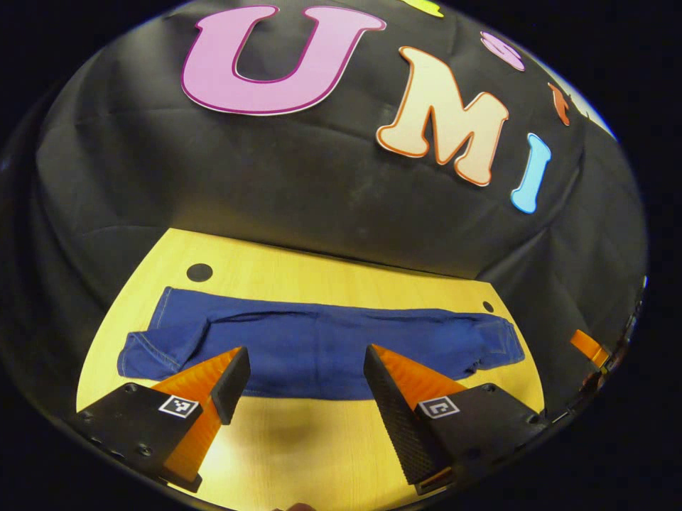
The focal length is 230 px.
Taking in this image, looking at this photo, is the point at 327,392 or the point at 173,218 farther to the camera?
the point at 173,218

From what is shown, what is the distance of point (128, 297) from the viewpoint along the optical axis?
27.1 centimetres

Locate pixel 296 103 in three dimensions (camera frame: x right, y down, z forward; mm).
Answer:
(-68, -311, 318)

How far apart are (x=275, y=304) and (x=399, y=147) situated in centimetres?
41.8

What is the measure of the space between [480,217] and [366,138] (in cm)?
40.5

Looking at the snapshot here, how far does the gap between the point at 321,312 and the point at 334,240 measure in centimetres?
21.2

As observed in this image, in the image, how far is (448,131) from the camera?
1.163 feet

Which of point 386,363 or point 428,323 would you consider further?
point 428,323

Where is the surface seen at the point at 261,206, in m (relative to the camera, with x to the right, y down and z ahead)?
(-0.173, -0.126, 0.470)

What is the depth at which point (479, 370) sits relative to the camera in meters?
0.418

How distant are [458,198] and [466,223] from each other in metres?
0.096

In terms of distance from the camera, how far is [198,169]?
1.269 ft

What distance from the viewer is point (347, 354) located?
0.357 meters

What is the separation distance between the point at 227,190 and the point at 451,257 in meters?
0.642

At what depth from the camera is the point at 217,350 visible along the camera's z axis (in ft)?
0.889

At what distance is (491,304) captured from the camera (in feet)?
2.216

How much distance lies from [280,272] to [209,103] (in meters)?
0.432

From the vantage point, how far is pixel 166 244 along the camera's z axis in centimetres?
40.9

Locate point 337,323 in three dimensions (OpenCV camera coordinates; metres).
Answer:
(-0.004, 0.145, 0.408)

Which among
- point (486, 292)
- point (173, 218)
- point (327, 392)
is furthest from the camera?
point (486, 292)

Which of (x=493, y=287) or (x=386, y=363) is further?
(x=493, y=287)

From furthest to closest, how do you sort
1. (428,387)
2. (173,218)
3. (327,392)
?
(173,218) > (327,392) > (428,387)

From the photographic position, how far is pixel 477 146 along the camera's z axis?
1.231ft
